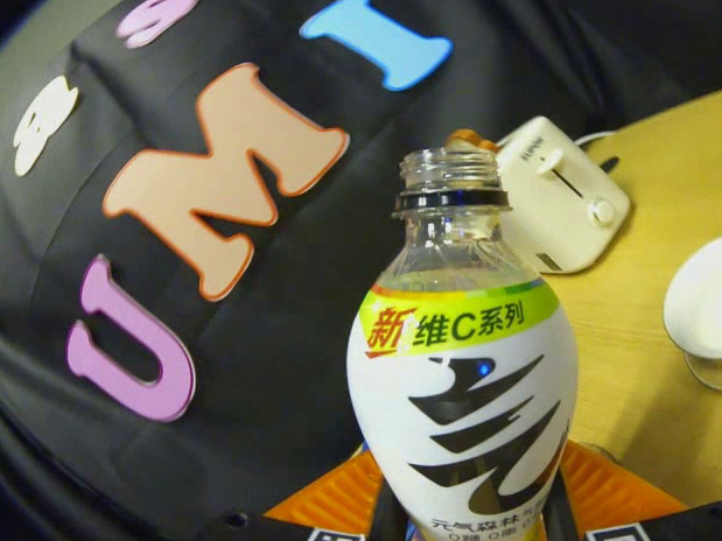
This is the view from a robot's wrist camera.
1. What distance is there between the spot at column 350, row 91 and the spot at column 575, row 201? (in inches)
19.1 inches
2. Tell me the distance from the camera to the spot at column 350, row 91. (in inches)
24.6 inches
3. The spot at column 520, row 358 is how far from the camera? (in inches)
2.7 inches
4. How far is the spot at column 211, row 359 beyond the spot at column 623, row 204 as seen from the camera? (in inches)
11.0 inches
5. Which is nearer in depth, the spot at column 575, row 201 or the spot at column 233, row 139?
the spot at column 575, row 201
